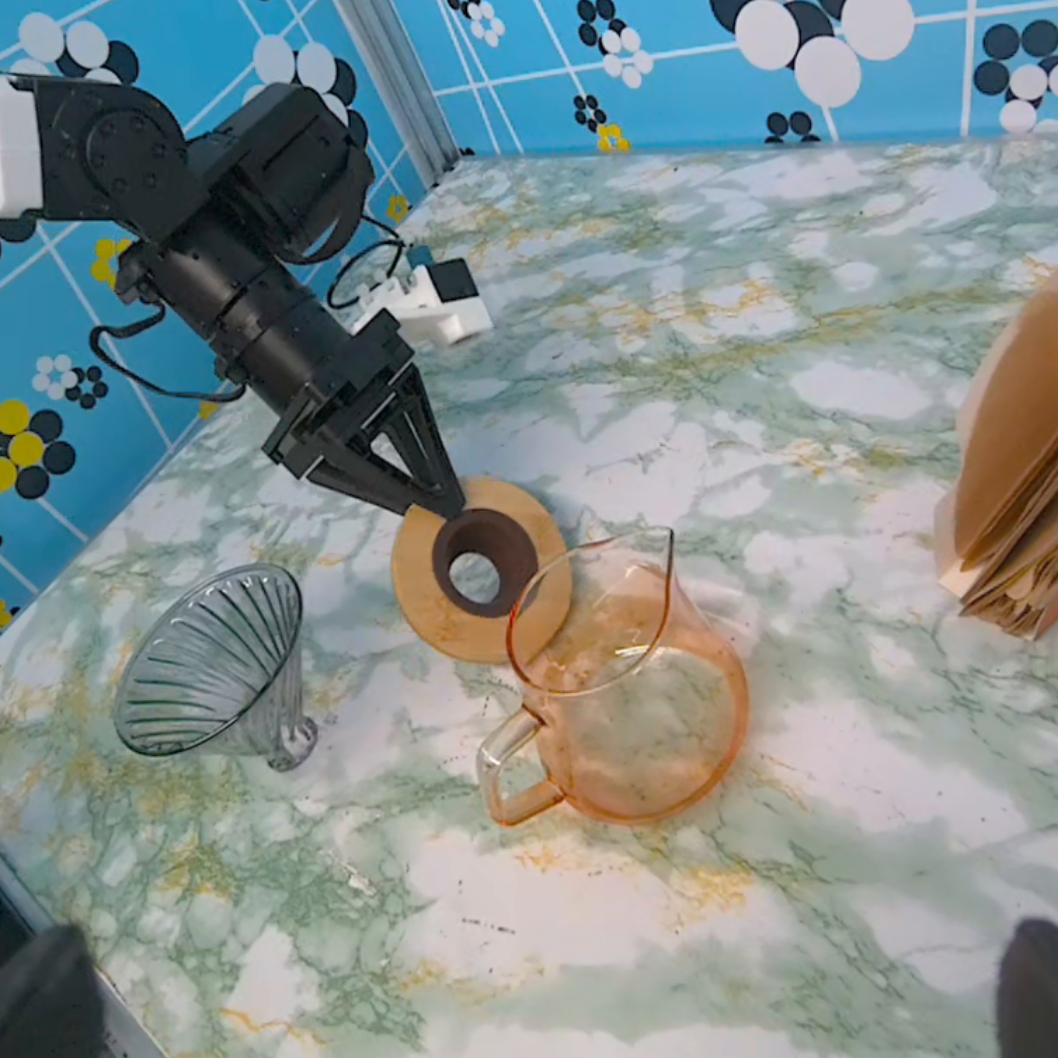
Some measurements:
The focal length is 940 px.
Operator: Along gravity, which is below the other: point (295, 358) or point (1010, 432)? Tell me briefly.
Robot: It's point (1010, 432).
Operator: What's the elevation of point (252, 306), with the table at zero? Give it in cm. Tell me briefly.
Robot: It's 19.6 centimetres up.
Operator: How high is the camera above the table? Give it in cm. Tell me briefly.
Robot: It's 38.6 centimetres up.
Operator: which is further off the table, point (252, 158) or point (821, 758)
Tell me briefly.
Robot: It's point (252, 158).
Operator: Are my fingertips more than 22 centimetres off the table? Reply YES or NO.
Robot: YES
